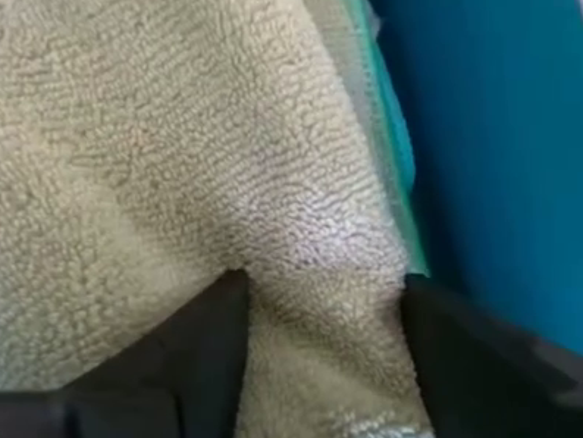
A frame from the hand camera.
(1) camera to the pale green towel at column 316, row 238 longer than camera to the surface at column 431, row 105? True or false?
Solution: false
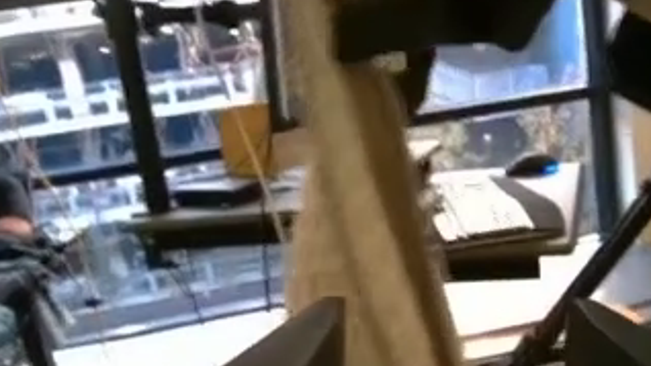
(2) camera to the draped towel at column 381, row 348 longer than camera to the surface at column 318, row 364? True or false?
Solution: true
